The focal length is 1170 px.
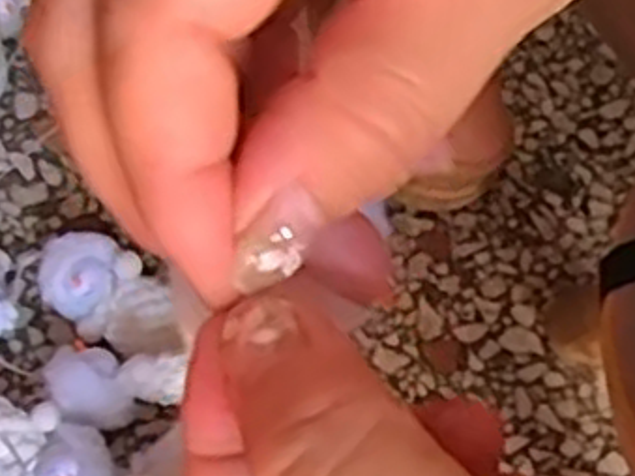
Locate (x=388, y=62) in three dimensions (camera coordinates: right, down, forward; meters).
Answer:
(0.009, -0.023, 0.155)

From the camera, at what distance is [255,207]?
15.5 cm

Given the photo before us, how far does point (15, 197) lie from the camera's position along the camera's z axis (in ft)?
1.930

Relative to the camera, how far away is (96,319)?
54.7 cm

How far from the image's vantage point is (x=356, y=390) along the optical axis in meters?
0.141

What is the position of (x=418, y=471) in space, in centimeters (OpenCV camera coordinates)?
(1.1, 2.6, 13.3)

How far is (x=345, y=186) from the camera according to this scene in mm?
159

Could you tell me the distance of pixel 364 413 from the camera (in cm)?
13.8

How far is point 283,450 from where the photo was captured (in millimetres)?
137

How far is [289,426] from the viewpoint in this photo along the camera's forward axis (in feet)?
0.453

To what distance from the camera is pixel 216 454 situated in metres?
0.163

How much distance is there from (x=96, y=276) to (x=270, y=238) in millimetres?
397

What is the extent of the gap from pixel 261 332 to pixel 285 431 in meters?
0.018

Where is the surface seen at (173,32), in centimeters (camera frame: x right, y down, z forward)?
(-1.8, -2.5, 14.3)

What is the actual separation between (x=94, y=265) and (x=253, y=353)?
1.311 ft
